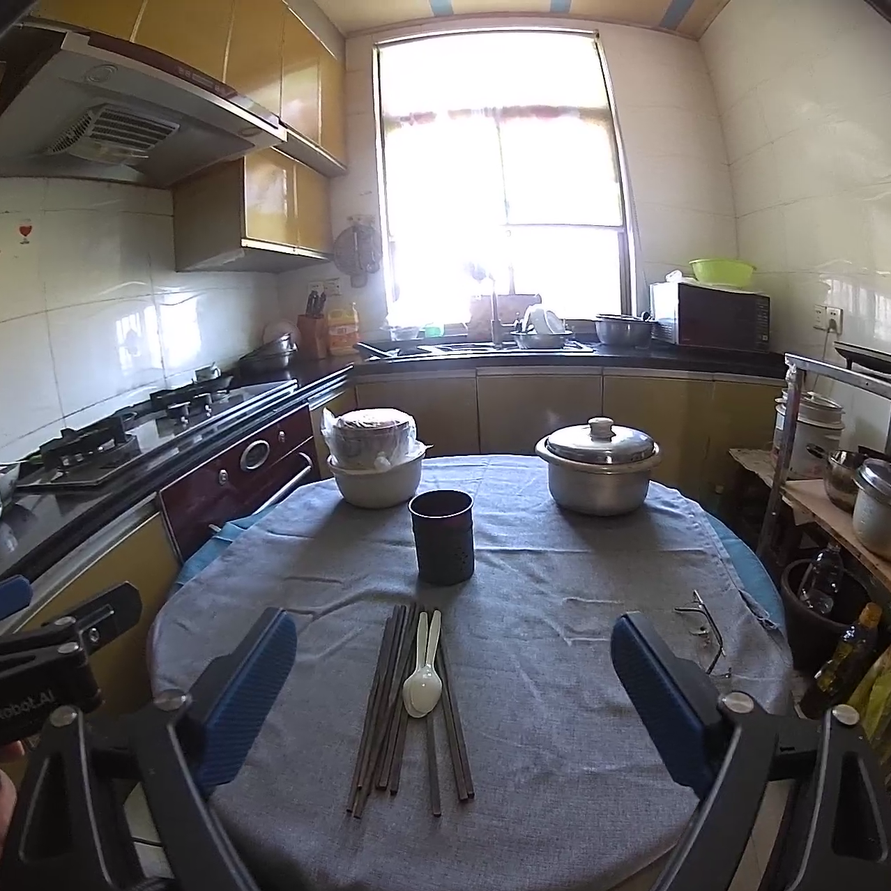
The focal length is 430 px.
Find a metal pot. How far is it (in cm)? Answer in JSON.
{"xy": [599, 463], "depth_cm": 63.1}
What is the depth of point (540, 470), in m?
0.883
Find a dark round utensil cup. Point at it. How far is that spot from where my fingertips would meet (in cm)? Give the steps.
Where the fingertips would meet: at (452, 608), depth ≈ 12.9 cm
Dark round utensil cup: at (432, 536), depth ≈ 52.0 cm
Forward = object depth − fingertip depth = 52.0 − 12.9 = 39.1 cm
Right of the fingertips ≈ -2.1 cm
Down from the fingertips ≈ 1.9 cm
Total distance = √(forward² + right² + down²) = √(39.1² + (-2.1)² + 1.9²) = 39.2 cm
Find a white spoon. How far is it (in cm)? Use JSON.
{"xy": [424, 684], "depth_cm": 37.6}
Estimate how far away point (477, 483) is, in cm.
83.6
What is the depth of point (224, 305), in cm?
145.4
